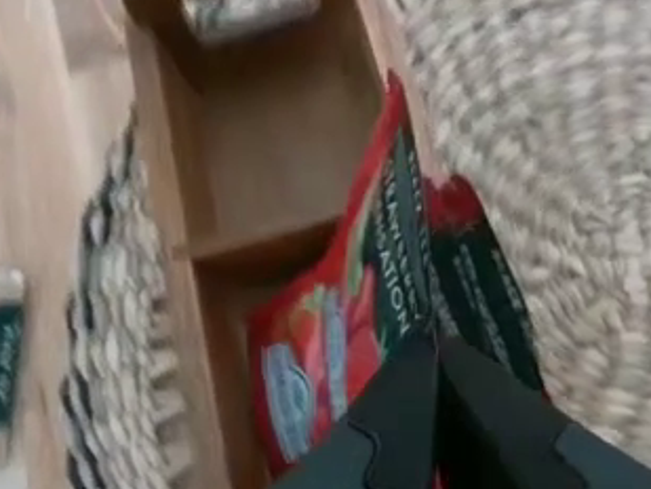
- distant one of point [483, 1], point [279, 431]: point [483, 1]
- distant one of point [513, 194], point [489, 378]: point [513, 194]
- distant one of point [268, 245], point [22, 232]: point [22, 232]
- distance between point [483, 1] and point [489, 378]: 20.2 cm
- Euclidean distance point [513, 194] to point [279, 431]: 11.2 cm
- point [5, 26] depth estimate: 28.7 cm
